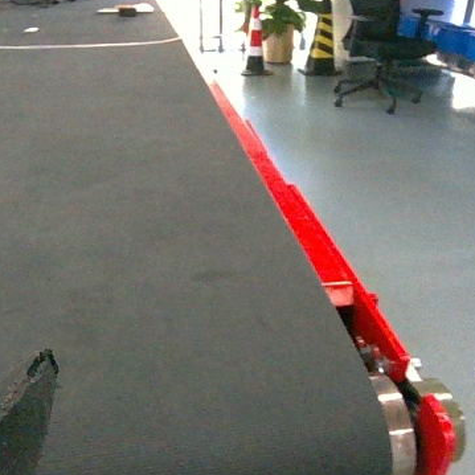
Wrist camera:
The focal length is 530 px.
### Side offset from my fingertips to the roller at [401, 425]? Tell me briefly.
My estimate is 12.1 centimeters to the right.

### which way in the cam pic up or down so the jaws face the roller at [401, 425]
Tell me briefly.
Down.

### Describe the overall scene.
A wide dark grey belt, which looks like a conveyor, stretches away from the camera, with a bright red frame along its right side and metal rollers or wheels at the near corner. Beyond it is a smooth grey floor with two striped cones, a potted plant, a black office chair and some blue containers. A dark gripper finger shows at the lower left edge.

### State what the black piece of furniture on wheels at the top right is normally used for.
Sitting at a desk

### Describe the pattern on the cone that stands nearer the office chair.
It has black and yellow stripes.

### What's the remaining forward stroke to the roller at [401, 425]? Tell me briefly.
Around 19.3 centimeters forward.

